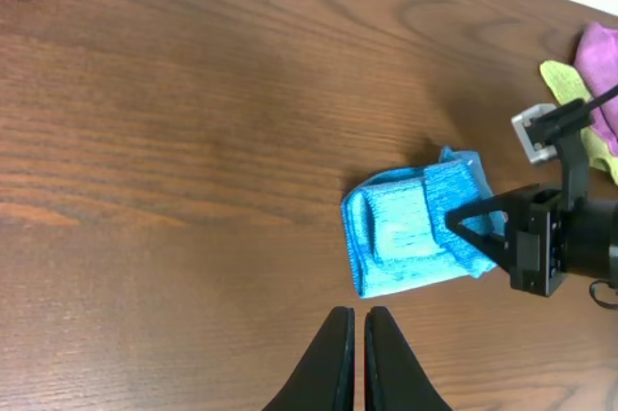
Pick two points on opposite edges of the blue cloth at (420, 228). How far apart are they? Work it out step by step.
Physical size ≈ 11.2 cm
Opposite edges: (409, 168), (431, 282)
Apparent size = sqrt((431 - 409)^2 + (282 - 168)^2) = 116 px
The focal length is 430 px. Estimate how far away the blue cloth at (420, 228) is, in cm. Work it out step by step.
Depth = focal length * physical size / apparent size = 430 * 11.2 / 116 = 41.5 cm
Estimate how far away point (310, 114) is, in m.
0.411
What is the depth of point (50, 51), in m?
0.329
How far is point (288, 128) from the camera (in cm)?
39.8
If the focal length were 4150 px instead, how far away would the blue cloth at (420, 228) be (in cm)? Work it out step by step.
Depth = focal length * physical size / apparent size = 4150 * 11.2 / 116 = 400.7 cm
